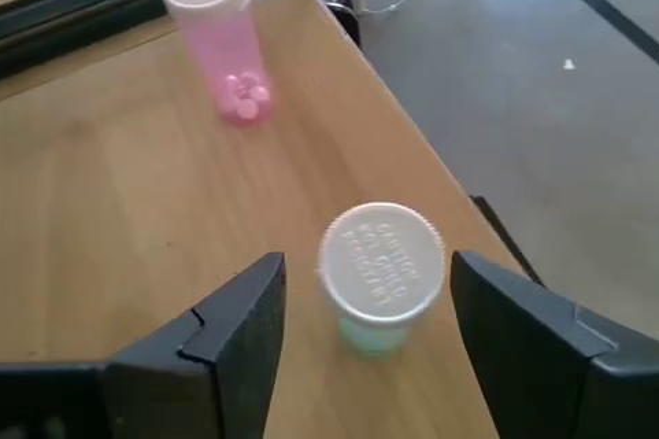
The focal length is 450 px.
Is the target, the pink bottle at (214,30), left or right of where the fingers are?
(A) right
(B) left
B

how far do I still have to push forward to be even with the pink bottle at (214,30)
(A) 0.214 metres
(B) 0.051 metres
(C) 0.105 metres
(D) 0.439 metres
B

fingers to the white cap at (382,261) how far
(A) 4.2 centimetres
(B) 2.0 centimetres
B

